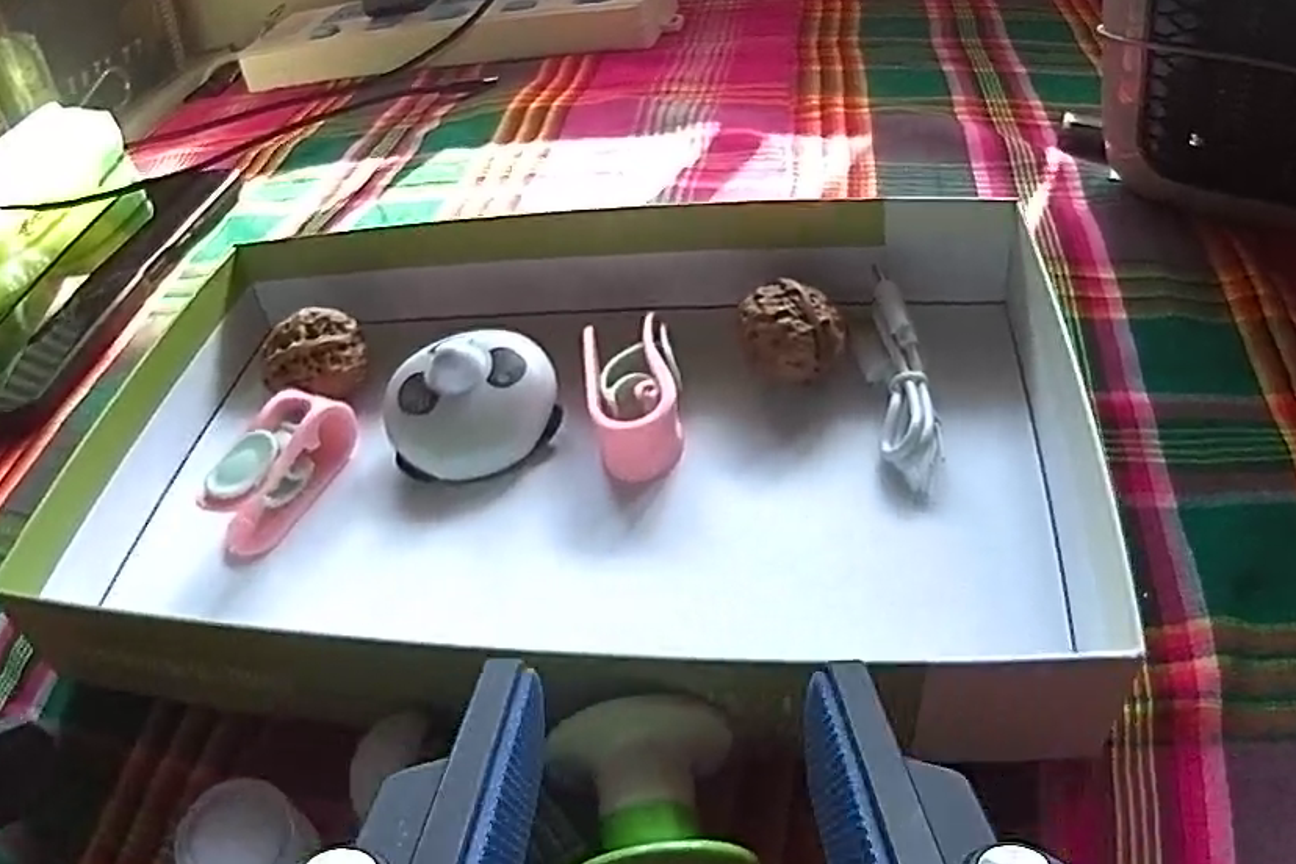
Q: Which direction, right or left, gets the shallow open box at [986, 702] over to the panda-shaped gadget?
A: Left.
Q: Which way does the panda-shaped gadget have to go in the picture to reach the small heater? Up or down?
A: Up.
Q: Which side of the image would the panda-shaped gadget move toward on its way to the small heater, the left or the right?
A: Right.
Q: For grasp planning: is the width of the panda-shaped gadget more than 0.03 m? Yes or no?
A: Yes.
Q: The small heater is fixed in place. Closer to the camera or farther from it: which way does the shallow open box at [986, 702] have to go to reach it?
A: Farther.
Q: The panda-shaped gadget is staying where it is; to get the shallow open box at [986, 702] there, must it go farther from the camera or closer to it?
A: Farther.
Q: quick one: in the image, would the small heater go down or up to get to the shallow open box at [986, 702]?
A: Down.
